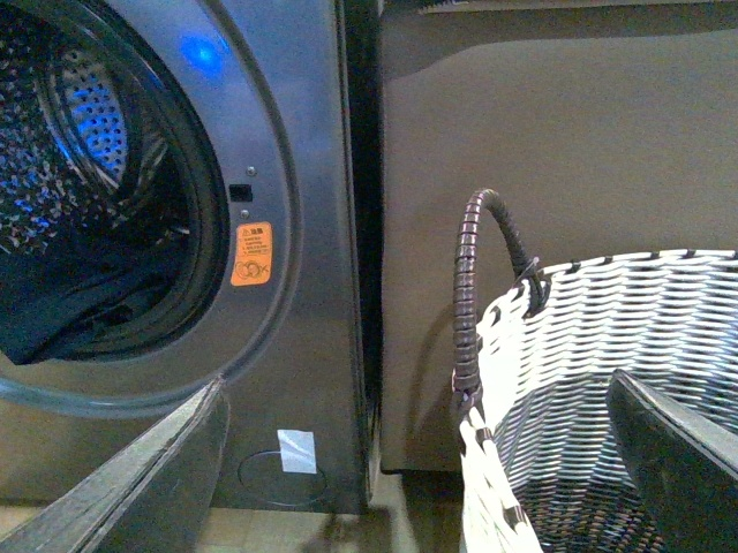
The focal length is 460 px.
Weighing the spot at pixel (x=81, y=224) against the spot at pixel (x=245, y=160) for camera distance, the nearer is the spot at pixel (x=245, y=160).
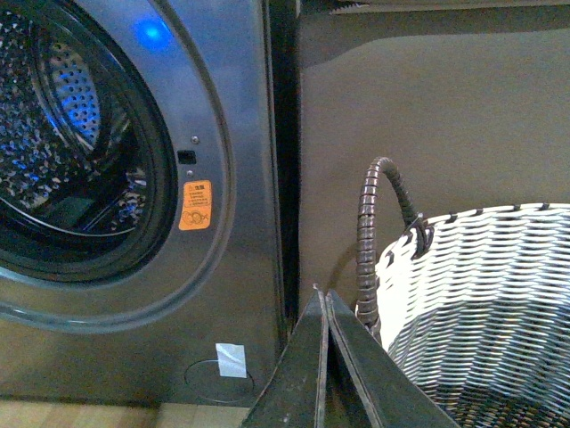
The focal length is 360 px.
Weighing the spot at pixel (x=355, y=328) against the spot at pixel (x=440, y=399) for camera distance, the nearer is the spot at pixel (x=355, y=328).
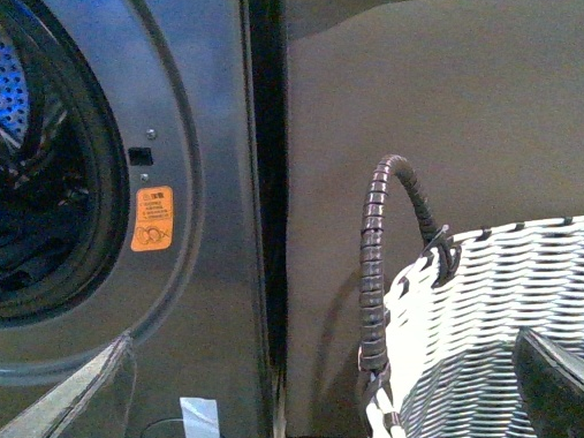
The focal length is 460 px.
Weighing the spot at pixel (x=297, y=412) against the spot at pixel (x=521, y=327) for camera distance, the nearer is the spot at pixel (x=521, y=327).
